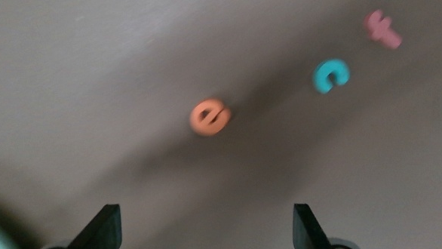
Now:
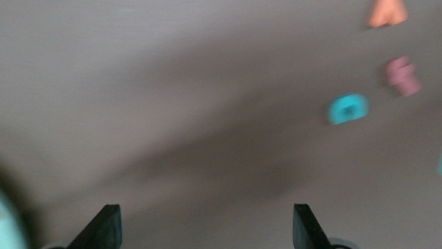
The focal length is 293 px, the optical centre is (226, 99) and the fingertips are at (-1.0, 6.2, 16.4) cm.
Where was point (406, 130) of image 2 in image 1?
[398, 87]
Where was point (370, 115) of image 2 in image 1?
[357, 77]
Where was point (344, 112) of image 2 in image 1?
[330, 79]
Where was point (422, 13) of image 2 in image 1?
out of view
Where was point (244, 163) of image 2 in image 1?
[240, 151]
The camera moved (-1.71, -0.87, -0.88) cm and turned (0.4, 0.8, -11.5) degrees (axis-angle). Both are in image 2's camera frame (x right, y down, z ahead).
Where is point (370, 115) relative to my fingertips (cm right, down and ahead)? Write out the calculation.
Same point in image 1: (357, 77)
Lens distortion: small
Corrected for the turn = (357, 77) rotated by (-0.4, -0.8, 11.5) degrees = (354, 105)
Parallax in x = 354 - 370 = -16 px
Pixels from centre = 354 - 226 = 128 px
Depth = (focal length · move right - pixels from centre · move ahead) / parallax = (293 · (-1.71) - 128 · (-0.88)) / (-16) = (-501.03 - (-112.64)) / (-16) = -388.39 / (-16) = 24.3 cm
Right of the camera = (x - centre x) · depth / focal length = (370 - 226) · 24.3 / 293 = 11.9 cm
Down from the camera = (y - centre y) · depth / focal length = (115 - 99) · 24.3 / 293 = 1.3 cm
Offset = (right, down, depth) - fingertips = (11.9, 1.3, 24.3) - (-1.0, 6.2, 16.4) = (12.9, -4.9, 7.9) cm
Would closing now pinch that exact spot? no
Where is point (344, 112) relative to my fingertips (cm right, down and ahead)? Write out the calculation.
Same point in image 1: (330, 79)
Lens distortion: small
Corrected for the turn = (330, 79) rotated by (-0.4, -0.8, 11.5) degrees = (327, 102)
Parallax in x = 327 - 344 = -17 px
Pixels from centre = 327 - 226 = 101 px
Depth = (focal length · move right - pixels from centre · move ahead) / parallax = (293 · (-1.71) - 101 · (-0.88)) / (-17) = (-501.03 - (-88.88)) / (-17) = -412.15 / (-17) = 24.2 cm
Right of the camera = (x - centre x) · depth / focal length = (344 - 226) · 24.2 / 293 = 9.7 cm
Down from the camera = (y - centre y) · depth / focal length = (112 - 99) · 24.2 / 293 = 1.1 cm
Offset = (right, down, depth) - fingertips = (9.7, 1.1, 24.2) - (-1.0, 6.2, 16.4) = (10.7, -5.1, 7.8) cm
Would closing now pinch that exact spot? no
